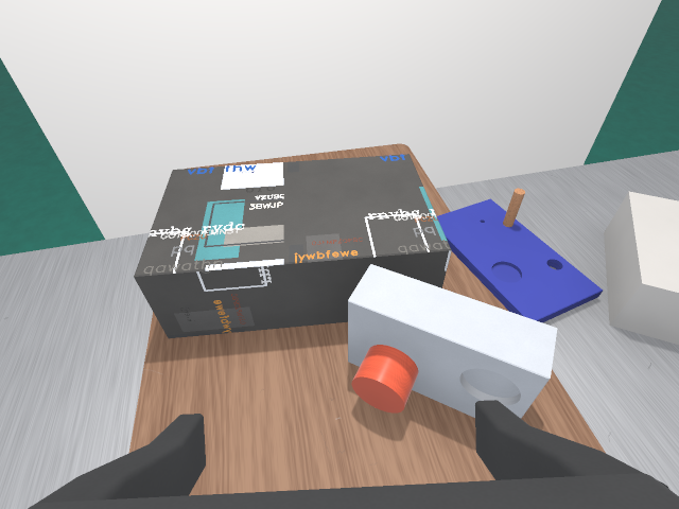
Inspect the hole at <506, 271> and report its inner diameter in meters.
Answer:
0.023 m.
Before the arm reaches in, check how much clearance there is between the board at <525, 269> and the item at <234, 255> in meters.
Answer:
0.020 m.
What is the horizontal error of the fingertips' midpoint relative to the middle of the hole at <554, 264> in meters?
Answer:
0.233 m.
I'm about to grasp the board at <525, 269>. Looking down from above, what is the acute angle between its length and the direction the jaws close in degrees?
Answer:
68°.
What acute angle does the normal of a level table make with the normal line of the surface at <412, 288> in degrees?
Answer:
0°.
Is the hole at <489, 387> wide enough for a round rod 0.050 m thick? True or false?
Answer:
False.
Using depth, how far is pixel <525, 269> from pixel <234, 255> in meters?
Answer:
0.219 m.
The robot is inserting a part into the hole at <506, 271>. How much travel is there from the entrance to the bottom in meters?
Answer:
0.003 m.
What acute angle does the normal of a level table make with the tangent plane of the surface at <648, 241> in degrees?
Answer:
90°.
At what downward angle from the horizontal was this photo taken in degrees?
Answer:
44°.
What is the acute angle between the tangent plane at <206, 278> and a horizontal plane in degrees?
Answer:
90°.
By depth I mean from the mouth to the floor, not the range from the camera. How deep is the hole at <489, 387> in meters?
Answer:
0.005 m.
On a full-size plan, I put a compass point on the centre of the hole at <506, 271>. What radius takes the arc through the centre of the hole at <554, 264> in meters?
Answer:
0.041 m.
